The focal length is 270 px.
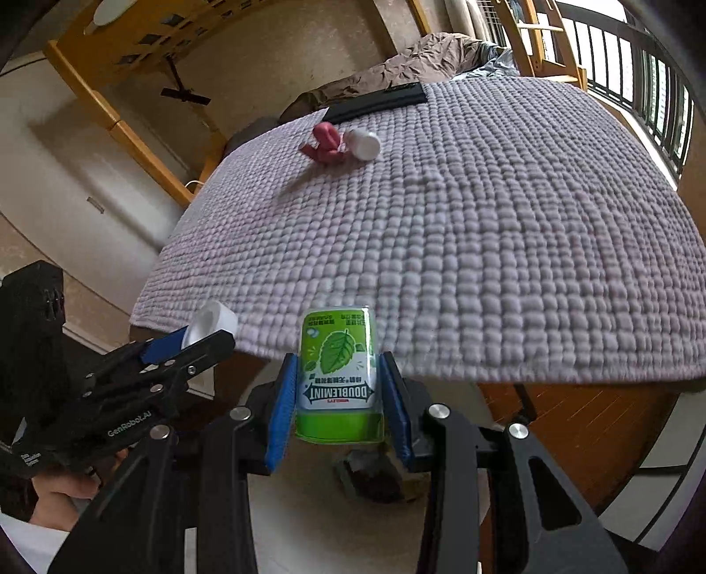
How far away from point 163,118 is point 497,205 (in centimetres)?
255.6

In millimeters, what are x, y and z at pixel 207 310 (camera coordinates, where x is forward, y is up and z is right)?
(187, -9, -98)

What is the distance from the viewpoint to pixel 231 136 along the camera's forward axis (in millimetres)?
1937

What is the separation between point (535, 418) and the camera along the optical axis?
0.666 m

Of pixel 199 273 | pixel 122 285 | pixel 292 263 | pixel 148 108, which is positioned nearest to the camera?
pixel 292 263

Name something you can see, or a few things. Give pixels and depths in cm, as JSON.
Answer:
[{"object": "green mint bottle", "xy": [338, 375], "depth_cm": 10.6}, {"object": "pink toy", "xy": [324, 144], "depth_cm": 26.0}, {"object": "white bottle", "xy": [364, 141], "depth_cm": 24.2}]

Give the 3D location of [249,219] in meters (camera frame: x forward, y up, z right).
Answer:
(0.296, 0.092, -0.104)

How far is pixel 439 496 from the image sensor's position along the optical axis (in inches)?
1.81

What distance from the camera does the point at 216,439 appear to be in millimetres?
62

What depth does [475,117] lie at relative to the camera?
0.763 feet

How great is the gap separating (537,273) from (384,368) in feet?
0.380

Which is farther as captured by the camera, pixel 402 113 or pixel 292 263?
pixel 402 113

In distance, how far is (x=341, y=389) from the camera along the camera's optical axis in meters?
0.104

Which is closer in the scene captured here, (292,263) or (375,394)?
(375,394)

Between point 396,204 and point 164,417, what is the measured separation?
0.216 metres

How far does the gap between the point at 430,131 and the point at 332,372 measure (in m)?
0.275

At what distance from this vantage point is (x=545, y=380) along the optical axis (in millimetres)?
108

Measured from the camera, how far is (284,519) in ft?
0.759
